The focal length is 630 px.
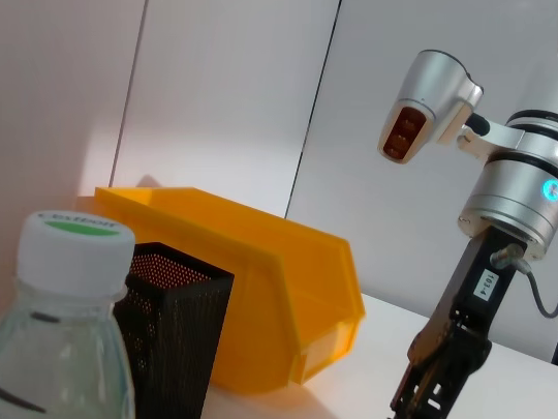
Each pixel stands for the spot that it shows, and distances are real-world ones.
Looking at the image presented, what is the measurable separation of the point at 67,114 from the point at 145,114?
94mm

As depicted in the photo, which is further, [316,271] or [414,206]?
[414,206]

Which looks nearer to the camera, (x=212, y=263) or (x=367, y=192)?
(x=212, y=263)

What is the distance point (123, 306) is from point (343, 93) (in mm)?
601

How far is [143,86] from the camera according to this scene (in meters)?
0.571

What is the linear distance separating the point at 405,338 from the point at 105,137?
40.8cm

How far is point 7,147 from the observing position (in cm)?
46.1

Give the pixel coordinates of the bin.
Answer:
(265,300)

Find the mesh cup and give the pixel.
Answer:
[176,346]

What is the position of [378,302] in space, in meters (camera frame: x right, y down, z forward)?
(0.135, 0.126, 0.851)

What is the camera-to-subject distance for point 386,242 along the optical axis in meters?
0.883

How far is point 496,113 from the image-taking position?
0.819 meters

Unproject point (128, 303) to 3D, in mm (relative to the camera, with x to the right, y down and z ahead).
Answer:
(-88, 55, 370)

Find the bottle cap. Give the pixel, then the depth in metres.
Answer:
(70,252), 0.174 metres

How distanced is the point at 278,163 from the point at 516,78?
325 millimetres

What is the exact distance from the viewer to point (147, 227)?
510 millimetres

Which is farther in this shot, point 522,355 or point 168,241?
point 522,355

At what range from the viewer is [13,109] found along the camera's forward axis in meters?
0.456

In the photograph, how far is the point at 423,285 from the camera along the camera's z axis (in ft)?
2.839

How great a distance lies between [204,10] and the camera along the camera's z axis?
618 mm
